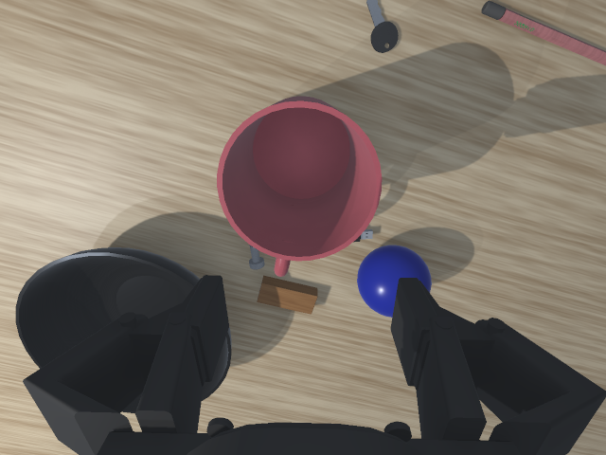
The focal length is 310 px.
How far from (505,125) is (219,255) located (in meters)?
0.290

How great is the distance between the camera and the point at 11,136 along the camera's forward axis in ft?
0.892

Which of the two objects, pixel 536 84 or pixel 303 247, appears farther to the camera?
pixel 536 84

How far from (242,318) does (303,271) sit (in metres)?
0.094

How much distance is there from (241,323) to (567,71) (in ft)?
1.256

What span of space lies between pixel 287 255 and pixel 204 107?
0.513ft

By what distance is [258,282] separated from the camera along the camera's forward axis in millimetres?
332

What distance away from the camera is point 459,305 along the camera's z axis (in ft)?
1.126

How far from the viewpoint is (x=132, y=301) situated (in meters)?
0.339

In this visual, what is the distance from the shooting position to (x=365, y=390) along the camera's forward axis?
15.70 inches

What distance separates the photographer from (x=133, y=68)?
0.818ft

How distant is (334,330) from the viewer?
0.359 metres

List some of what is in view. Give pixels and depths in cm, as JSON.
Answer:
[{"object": "ball", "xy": [386, 275], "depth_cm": 26.2}, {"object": "pencil", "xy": [543, 31], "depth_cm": 23.1}, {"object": "bowl", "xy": [100, 299], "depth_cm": 33.5}, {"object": "block", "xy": [287, 295], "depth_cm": 32.0}, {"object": "key", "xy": [382, 29], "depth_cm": 23.5}, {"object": "mug", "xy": [299, 181], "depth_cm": 28.2}]

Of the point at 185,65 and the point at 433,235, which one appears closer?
the point at 185,65

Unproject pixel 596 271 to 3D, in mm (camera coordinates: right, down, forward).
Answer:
(307, 46, 324)

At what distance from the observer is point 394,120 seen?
26.4 cm

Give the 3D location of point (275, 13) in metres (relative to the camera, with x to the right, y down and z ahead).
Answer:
(-0.021, -0.161, 0.234)

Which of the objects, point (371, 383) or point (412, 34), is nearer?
point (412, 34)
